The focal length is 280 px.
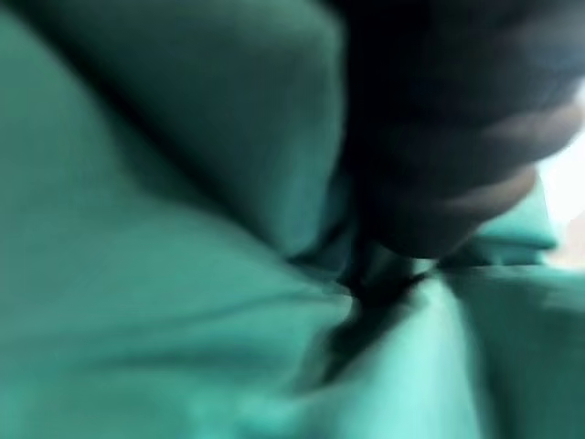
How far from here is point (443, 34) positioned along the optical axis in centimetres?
6.3

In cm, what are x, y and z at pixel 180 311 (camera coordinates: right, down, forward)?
(-3.0, 1.9, 7.2)

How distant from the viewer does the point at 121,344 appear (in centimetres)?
6.5

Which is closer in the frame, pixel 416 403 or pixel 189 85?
pixel 189 85

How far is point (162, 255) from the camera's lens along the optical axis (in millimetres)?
75

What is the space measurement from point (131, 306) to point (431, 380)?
84mm

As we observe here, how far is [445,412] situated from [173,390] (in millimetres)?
76

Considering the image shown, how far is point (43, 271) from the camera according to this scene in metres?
0.056

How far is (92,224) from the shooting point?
0.216 ft

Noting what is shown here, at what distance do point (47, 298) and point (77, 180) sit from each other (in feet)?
0.085

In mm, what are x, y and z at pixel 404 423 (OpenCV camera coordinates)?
(27, 48, 73)

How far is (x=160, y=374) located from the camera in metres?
0.068

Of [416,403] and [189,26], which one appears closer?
[189,26]

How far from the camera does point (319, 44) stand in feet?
0.219

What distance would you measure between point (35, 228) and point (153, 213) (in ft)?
0.079

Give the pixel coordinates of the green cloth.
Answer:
[165,275]

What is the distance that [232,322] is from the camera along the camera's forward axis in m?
0.072
